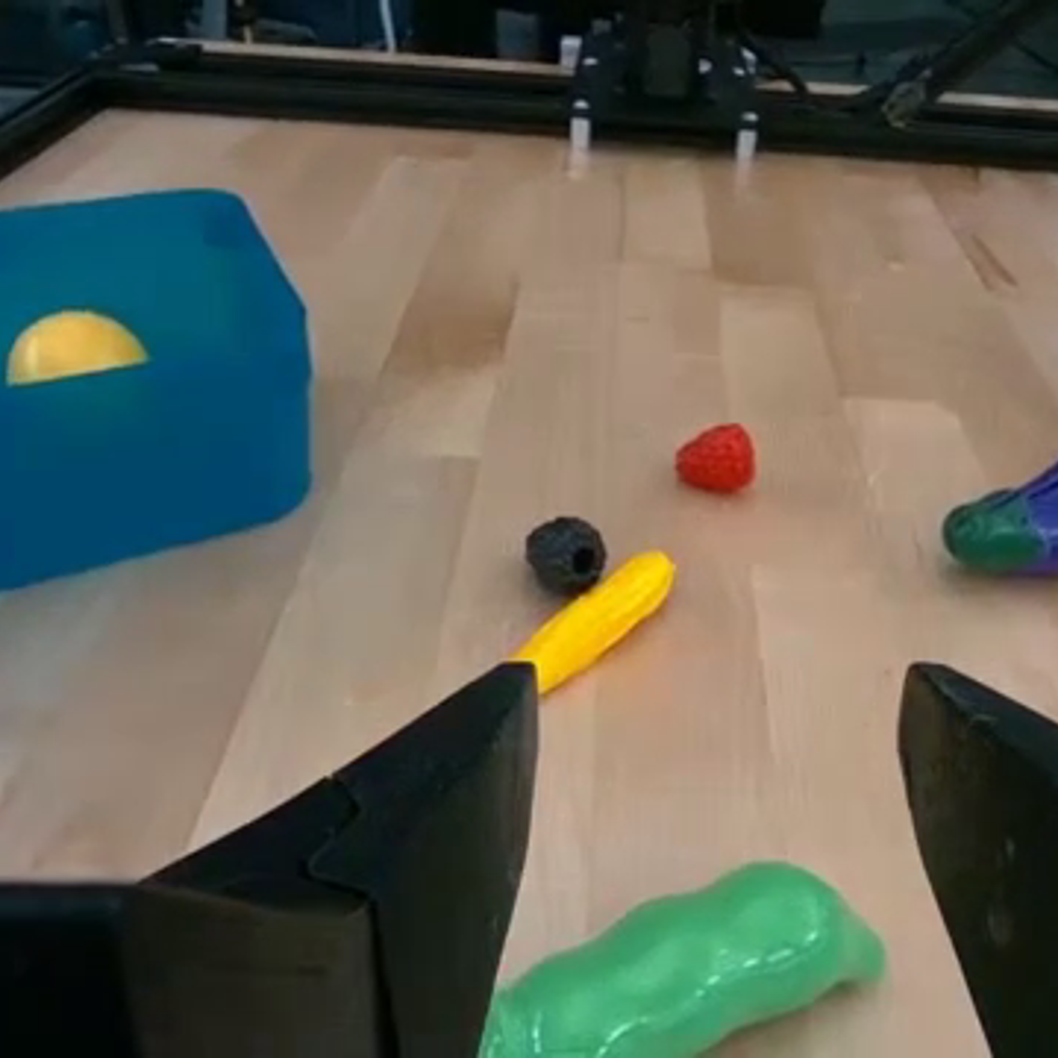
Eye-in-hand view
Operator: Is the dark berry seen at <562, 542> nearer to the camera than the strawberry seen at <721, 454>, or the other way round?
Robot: the dark berry
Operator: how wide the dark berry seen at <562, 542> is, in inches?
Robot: 0.9 in
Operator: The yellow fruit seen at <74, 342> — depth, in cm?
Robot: 30.7 cm
